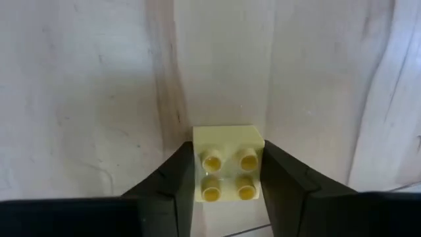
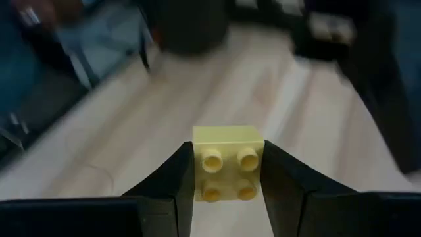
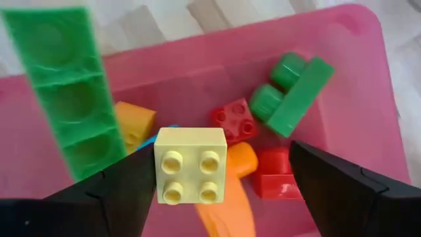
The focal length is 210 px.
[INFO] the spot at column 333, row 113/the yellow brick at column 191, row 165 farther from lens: the spot at column 333, row 113
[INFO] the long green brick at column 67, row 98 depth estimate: 11.3 cm
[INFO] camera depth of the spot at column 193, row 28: 19.7 cm
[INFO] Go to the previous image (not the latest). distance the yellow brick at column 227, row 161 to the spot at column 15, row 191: 31.3 cm
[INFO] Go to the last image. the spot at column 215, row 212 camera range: 17.3 cm
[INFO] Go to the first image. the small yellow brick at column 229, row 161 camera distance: 9.7 cm
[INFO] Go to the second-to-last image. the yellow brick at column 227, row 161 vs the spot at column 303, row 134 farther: the spot at column 303, row 134
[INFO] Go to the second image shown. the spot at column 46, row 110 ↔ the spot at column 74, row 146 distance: 9.9 cm
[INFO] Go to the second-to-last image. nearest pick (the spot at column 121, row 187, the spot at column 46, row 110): the spot at column 121, row 187
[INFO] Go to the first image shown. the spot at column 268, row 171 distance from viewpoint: 8.6 cm
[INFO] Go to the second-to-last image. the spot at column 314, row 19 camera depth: 12.3 cm
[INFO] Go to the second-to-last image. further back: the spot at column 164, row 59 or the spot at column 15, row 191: the spot at column 164, row 59
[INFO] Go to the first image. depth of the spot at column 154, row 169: 12.7 cm
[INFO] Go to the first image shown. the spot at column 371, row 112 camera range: 12.4 cm
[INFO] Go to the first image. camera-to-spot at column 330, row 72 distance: 11.4 cm
